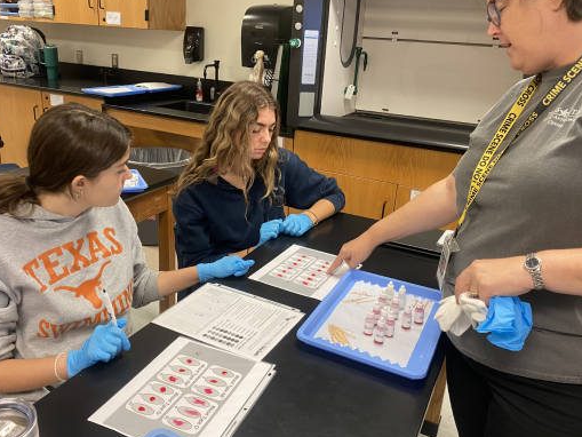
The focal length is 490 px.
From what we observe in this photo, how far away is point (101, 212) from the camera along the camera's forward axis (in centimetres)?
115

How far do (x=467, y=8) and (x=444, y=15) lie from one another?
0.13 metres

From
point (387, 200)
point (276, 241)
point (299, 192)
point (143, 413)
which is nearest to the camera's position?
point (143, 413)

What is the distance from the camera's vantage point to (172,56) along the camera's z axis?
376 cm

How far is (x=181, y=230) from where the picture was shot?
1.53 m

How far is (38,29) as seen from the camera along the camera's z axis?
4.21 meters

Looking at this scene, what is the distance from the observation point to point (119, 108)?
3.23 meters

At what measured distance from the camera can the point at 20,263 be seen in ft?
3.15

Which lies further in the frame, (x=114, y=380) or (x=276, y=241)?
(x=276, y=241)

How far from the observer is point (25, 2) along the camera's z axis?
377 cm

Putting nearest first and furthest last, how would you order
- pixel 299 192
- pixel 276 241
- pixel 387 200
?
pixel 276 241 < pixel 299 192 < pixel 387 200

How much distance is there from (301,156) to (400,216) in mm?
1639

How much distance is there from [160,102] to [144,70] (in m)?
0.62

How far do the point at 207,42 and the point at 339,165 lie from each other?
163cm

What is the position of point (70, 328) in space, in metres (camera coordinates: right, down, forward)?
(-0.48, 0.24, 1.06)

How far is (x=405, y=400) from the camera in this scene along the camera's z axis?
847 millimetres

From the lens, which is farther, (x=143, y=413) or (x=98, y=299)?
(x=98, y=299)

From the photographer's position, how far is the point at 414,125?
112 inches

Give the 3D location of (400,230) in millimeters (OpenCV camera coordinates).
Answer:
(269, 29, 1207)

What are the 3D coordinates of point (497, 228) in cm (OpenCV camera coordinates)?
(36, 2, 85)

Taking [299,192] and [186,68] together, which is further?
[186,68]

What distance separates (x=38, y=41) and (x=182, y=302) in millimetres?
3899

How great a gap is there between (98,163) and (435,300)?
816mm
